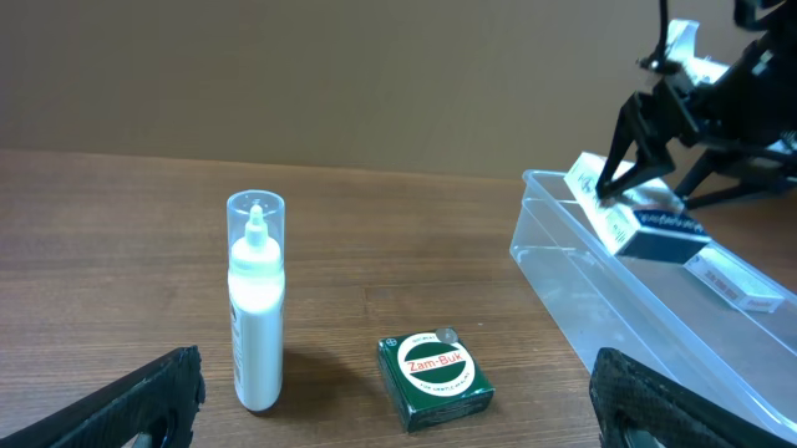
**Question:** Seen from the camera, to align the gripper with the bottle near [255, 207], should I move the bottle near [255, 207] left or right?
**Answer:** Right

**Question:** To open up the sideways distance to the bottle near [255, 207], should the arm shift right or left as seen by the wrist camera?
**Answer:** Right

